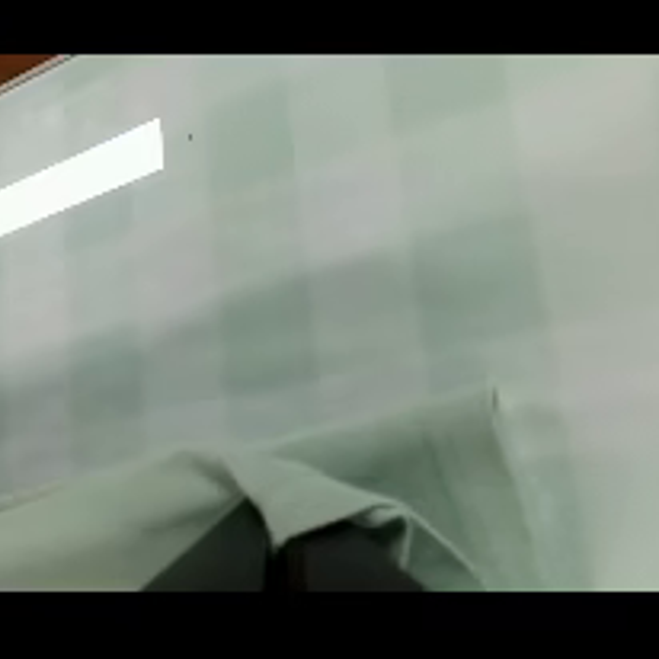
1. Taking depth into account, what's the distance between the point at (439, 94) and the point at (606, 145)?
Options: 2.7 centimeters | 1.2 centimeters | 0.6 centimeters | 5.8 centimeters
5.8 centimeters
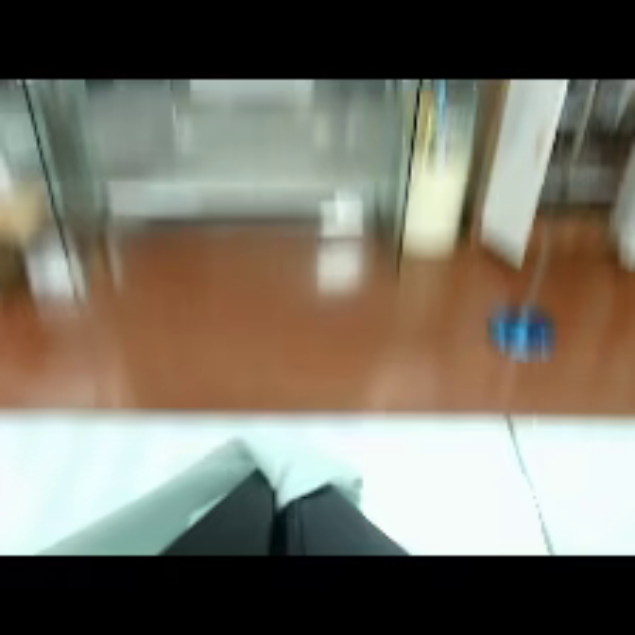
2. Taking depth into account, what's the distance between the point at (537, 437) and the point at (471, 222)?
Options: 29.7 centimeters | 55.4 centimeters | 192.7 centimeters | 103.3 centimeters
55.4 centimeters
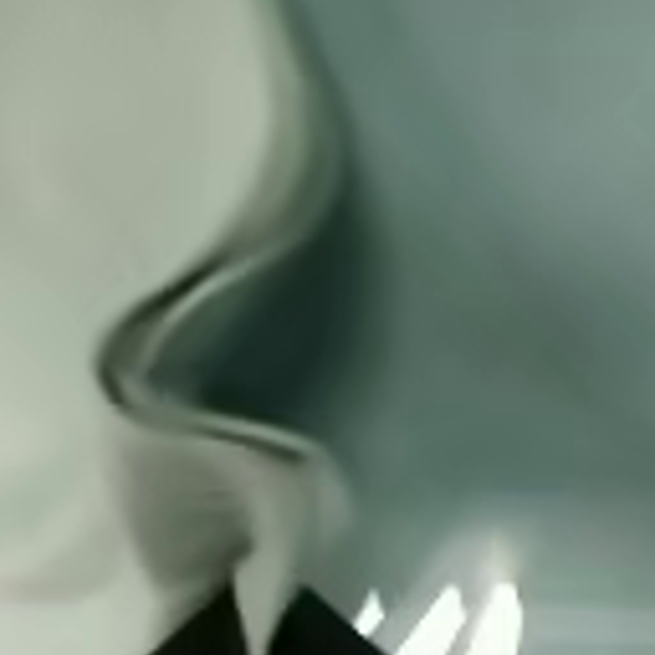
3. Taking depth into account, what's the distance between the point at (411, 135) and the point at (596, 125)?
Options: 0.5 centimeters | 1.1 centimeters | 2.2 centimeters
2.2 centimeters
